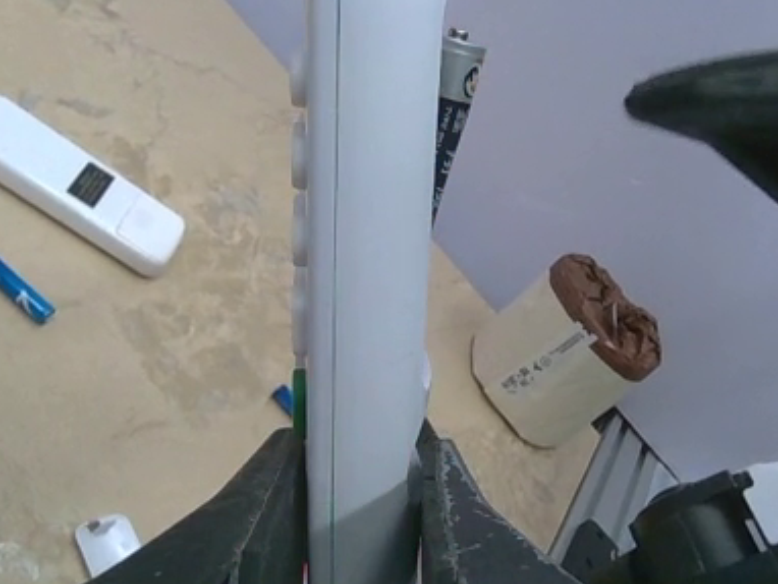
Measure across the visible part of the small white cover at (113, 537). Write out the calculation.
Actual size ~ 2.6 cm
Opposite edges: (80, 554), (133, 528)
Apparent size = sqrt((133 - 80)**2 + (554 - 528)**2) = 59 px
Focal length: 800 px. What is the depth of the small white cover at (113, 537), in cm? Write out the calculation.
Distance from the camera = focal length * actual size / apparent size = 800 * 2.6 / 59 = 35.3 cm
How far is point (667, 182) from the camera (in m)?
0.708
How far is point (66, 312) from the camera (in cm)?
41.3
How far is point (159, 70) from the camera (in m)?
0.622
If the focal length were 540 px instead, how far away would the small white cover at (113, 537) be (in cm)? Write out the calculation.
Distance from the camera = focal length * actual size / apparent size = 540 * 2.6 / 59 = 23.8 cm
